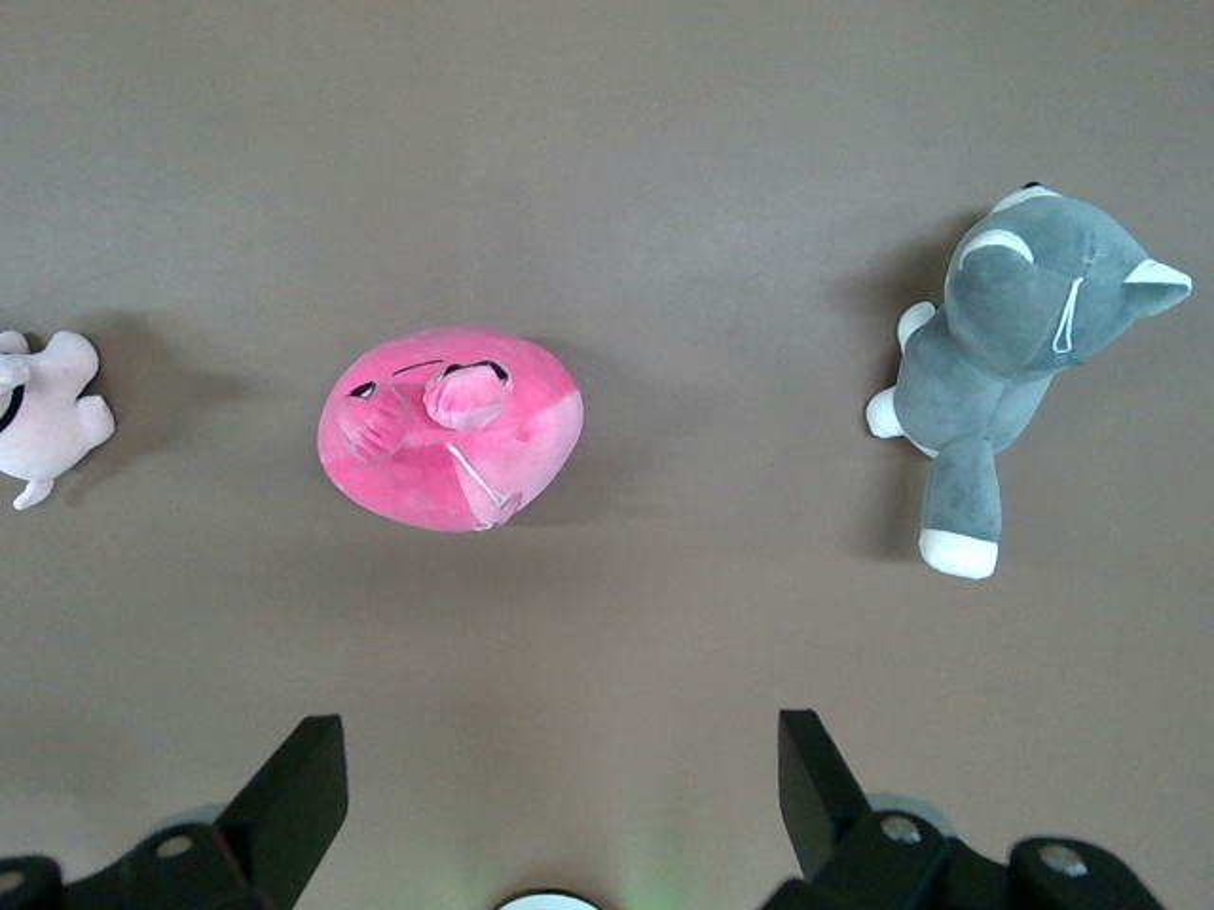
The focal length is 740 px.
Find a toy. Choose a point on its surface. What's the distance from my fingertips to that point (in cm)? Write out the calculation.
Where the fingertips would meet: pixel (563, 725), depth ≈ 16.4 cm
Toy: pixel (448, 425), depth ≈ 42.9 cm
Forward = object depth - fingertip depth = 42.9 - 16.4 = 26.5 cm
Right of the fingertips ≈ -8.4 cm
Down from the fingertips ≈ -7.9 cm
Straight-line distance = √(forward² + right² + down²) = √(26.5² + (-8.4)² + (-7.9)²) = 28.9 cm
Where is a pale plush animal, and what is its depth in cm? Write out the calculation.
Pixel: (52, 427)
Opposite edges: (56, 334), (56, 478)
Size in pixels = 478 - 334 = 144 px
Physical size ≈ 11.6 cm
Distance from the camera = focal length × physical size / size in pixels = 740 × 11.6 / 144 = 59.6 cm
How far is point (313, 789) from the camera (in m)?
0.133
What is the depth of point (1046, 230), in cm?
43.6
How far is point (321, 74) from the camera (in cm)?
56.4
